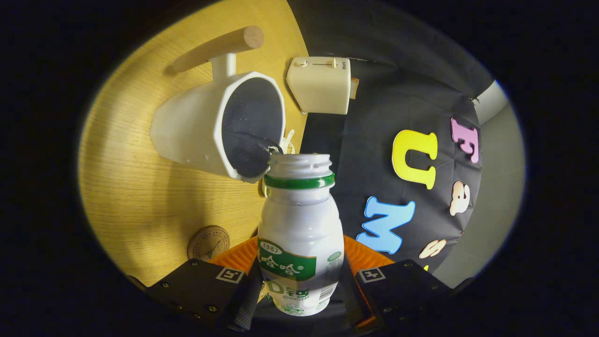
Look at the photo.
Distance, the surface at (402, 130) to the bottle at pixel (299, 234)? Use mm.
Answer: It's about 776 millimetres.
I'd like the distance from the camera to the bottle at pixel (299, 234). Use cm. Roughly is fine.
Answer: I'd estimate 7 centimetres.
